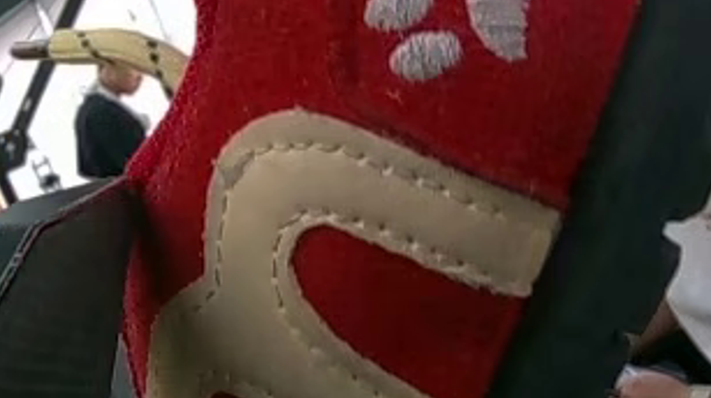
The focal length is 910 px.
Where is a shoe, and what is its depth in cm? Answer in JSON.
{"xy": [441, 126], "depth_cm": 8.7}
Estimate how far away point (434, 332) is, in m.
0.090
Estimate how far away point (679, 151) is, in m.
0.086
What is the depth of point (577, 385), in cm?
8.9
